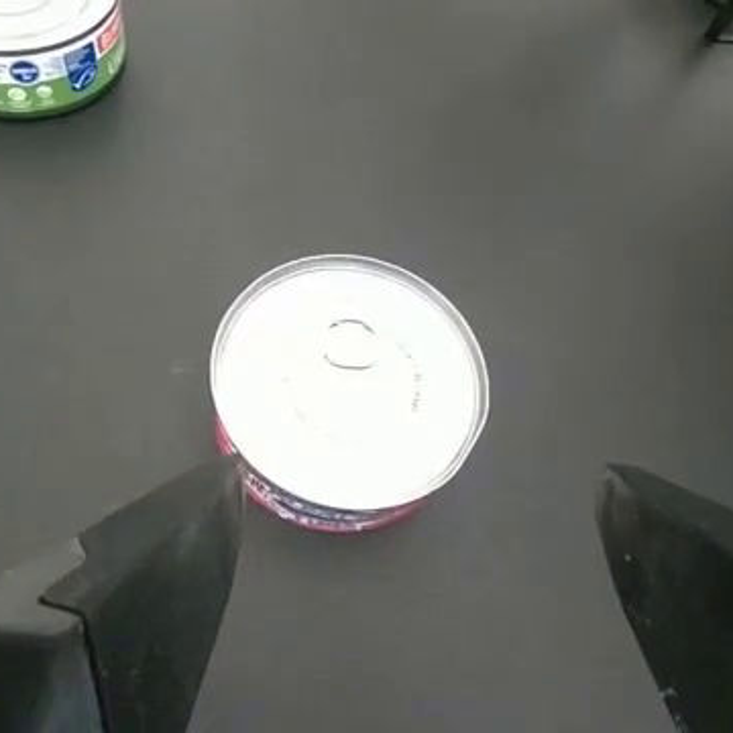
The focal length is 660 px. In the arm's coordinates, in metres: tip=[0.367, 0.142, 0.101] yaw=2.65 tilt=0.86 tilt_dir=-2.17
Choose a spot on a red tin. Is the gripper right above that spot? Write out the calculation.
Red tin: pixel (347, 391)
Going straight down, the gripper lands at: (357, 598)
Gap right in the image ≈ -0.007 m
Gap up in the image ≈ 0.054 m
Image right, in the arm's axes = (cos(yaw), sin(yaw)) = (cos(2.65), sin(2.65)) = (-0.882, 0.472)
Image up, in the arm's axes = (-sin(yaw), cos(yaw)) = (-0.472, -0.882)
Move = gap right × image right + gap up × image up = -0.007 × (-0.882, 0.472) + 0.054 × (-0.472, -0.882) = (-0.019, -0.051) m
Target = tip + move = (0.367, 0.142) + (-0.019, -0.051) = (0.348, 0.091) m
Distance to move = √((-0.019)² + (-0.051)²) = 0.054 m
Lined up (within 0.02 m)? 0.054 ≥ 0.02, so no
